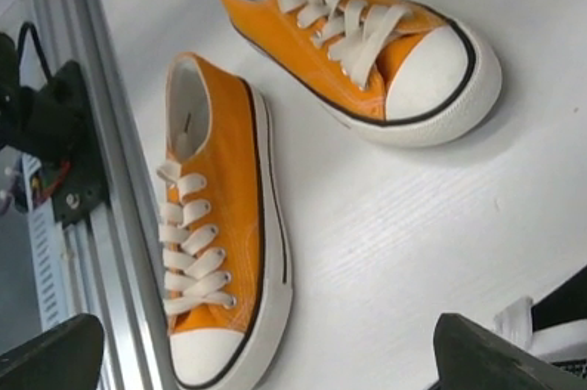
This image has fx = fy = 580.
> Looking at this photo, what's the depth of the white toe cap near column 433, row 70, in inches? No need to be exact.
approx. 13 in
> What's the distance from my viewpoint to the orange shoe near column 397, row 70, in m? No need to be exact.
approx. 0.34 m
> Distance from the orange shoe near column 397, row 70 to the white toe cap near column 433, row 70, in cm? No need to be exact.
approx. 2 cm
